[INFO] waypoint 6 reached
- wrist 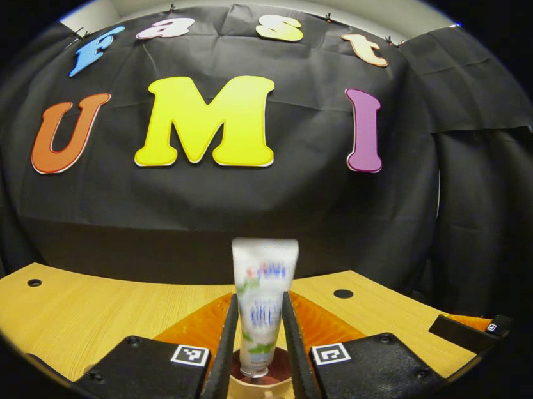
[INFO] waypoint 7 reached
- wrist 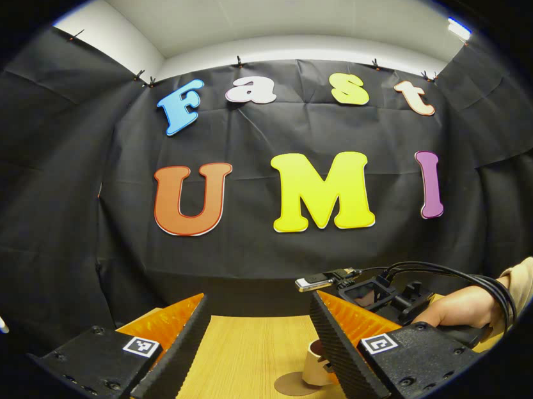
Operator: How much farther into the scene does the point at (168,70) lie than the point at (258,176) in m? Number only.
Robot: 0.175
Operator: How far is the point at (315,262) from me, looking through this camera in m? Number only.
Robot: 0.592
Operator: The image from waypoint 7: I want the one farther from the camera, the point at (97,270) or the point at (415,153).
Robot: point at (415,153)
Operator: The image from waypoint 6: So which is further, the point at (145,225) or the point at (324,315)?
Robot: point at (145,225)
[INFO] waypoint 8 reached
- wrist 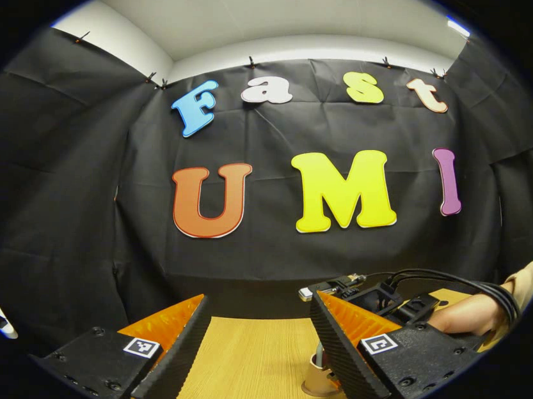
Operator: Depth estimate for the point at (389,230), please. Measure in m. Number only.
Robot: 0.576
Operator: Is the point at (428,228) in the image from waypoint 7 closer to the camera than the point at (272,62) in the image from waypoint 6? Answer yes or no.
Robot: No
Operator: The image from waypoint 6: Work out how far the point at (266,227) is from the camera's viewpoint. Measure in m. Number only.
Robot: 0.494
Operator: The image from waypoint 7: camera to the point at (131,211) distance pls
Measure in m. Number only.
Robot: 0.592
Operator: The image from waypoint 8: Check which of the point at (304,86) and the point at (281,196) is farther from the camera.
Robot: point at (304,86)
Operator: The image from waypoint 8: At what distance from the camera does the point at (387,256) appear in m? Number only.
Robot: 0.555
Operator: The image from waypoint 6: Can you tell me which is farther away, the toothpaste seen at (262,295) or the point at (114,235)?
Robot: point at (114,235)
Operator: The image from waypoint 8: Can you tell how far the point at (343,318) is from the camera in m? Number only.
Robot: 0.096
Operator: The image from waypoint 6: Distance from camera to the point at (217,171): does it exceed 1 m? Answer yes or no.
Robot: No
